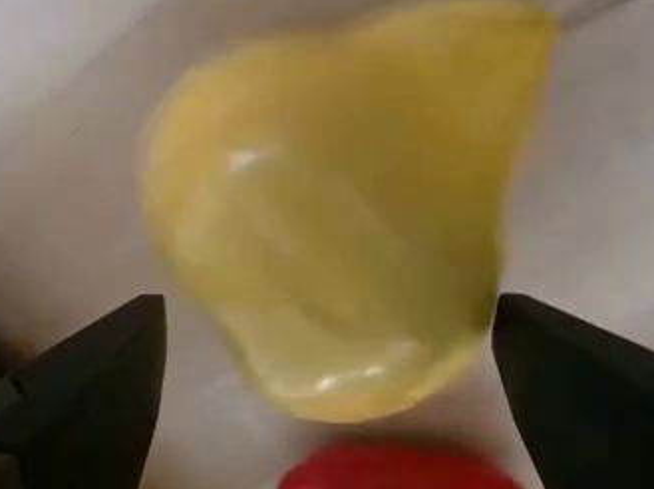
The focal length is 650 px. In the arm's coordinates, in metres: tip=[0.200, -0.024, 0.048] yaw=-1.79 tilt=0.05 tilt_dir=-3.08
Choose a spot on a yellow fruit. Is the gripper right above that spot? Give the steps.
Yellow fruit: at (342, 195)
Going straight down, the gripper lands at: (323, 327)
Offset right in the picture ≈ 0.002 m
Offset up in the picture ≈ 0.023 m
Picture right, in the arm's axes = (cos(yaw), sin(yaw)) = (cos(-1.79), sin(-1.79)) = (-0.217, -0.976)
Picture up, in the arm's axes = (-sin(yaw), cos(yaw)) = (0.976, -0.217)
Move = offset right · picture right + offset up · picture up = 0.002 · (-0.217, -0.976) + 0.023 · (0.976, -0.217) = (0.022, -0.007) m
Goal = tip + move = (0.200, -0.024) + (0.022, -0.007) = (0.222, -0.031) m
Distance to move = √(0.022² + (-0.007)²) = 0.023 m
Lined up (within 0.02 m)? 0.023 ≥ 0.02, so no
